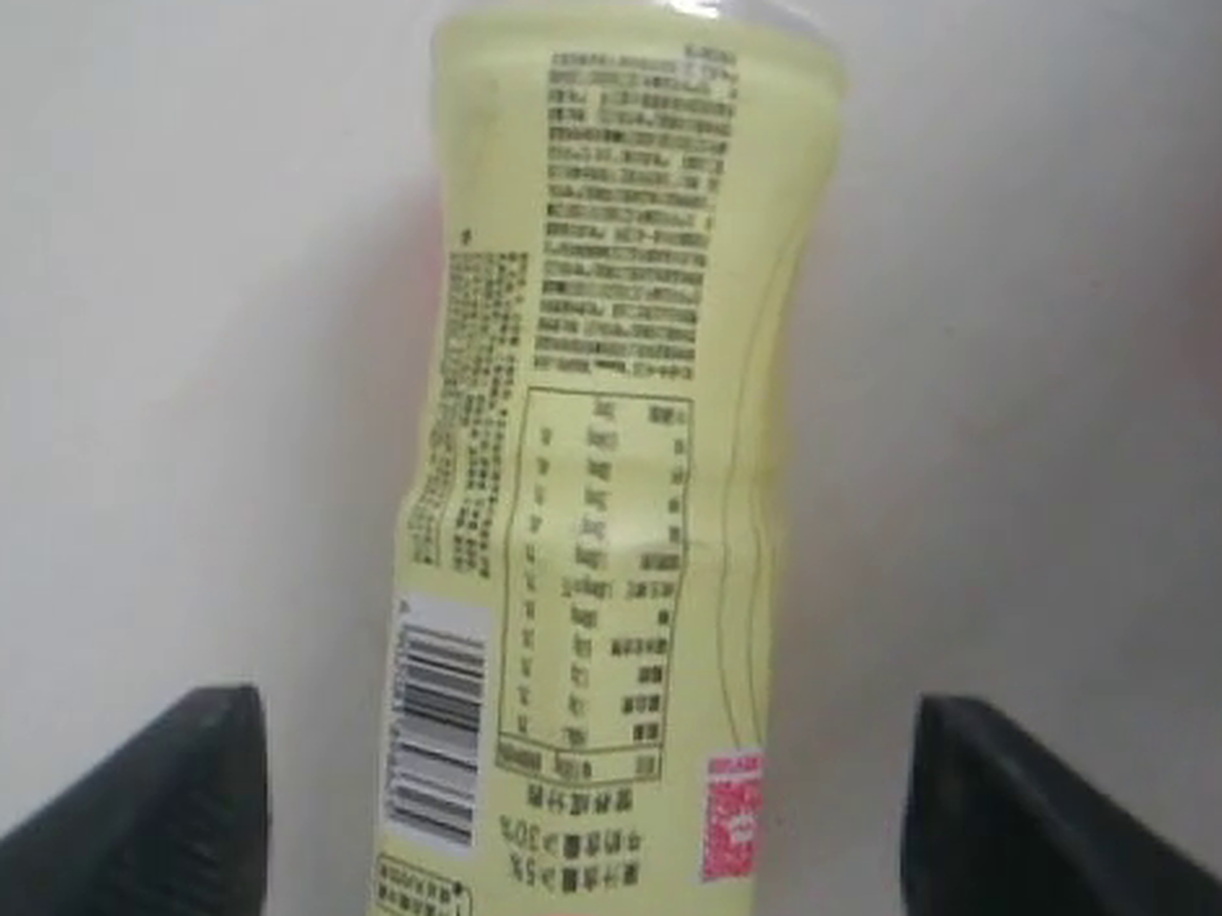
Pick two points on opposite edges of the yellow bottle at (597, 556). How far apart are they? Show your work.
Physical span: about 5.7 cm
Edges: (397, 541), (777, 571)
Span in pixels = sqrt((777 - 397)^2 + (571 - 541)^2) = 381 px
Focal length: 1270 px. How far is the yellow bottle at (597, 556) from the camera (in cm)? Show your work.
Depth = focal length * physical span / span in pixels = 1270 * 5.7 / 381 = 19.0 cm
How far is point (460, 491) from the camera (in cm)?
18.4
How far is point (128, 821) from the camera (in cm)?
8.9
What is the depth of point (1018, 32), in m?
0.221
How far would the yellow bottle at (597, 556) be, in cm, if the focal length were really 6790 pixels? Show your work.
Depth = focal length * physical span / span in pixels = 6790 * 5.7 / 381 = 101.6 cm
